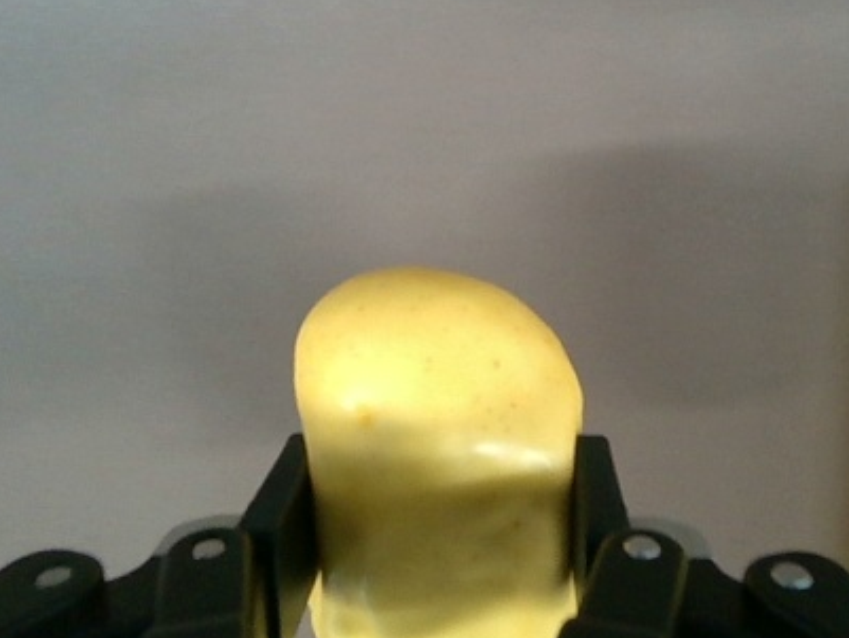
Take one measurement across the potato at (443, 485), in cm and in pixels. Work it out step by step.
Physical span: about 4.4 cm
Endpoints: (312, 485), (572, 485)
Span in pixels = 572 - 312 = 260 px
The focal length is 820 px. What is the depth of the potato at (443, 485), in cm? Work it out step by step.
Distance = focal length * physical span / span in pixels = 820 * 4.4 / 260 = 13.9 cm
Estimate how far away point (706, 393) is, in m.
0.274
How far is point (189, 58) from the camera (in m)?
0.241
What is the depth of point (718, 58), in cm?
23.8
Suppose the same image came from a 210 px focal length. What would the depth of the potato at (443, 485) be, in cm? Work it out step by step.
Distance = focal length * physical span / span in pixels = 210 * 4.4 / 260 = 3.6 cm
